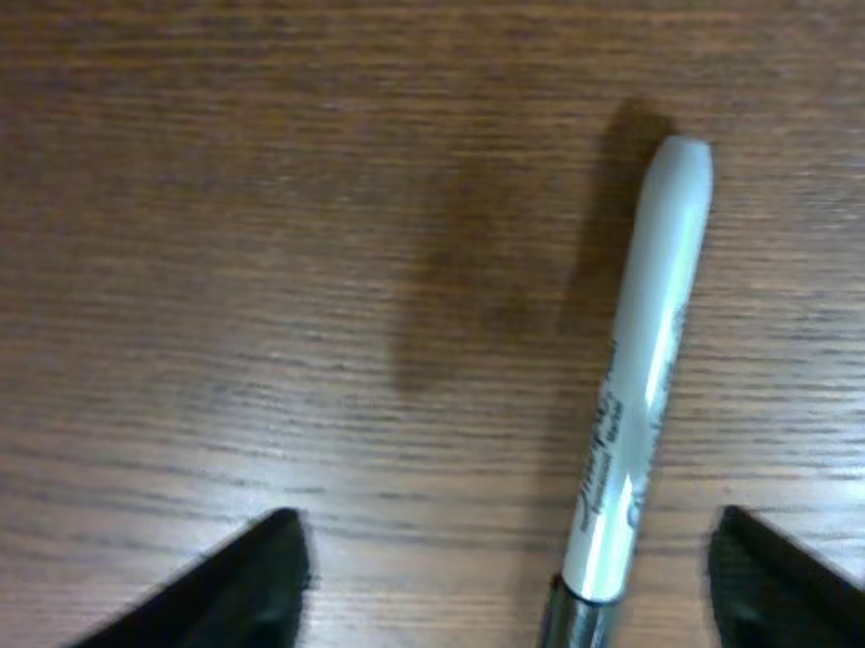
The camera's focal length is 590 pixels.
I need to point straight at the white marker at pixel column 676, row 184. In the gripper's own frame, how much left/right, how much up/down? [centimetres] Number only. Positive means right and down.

2.5, -5.2

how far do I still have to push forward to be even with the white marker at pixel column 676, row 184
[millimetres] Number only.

20

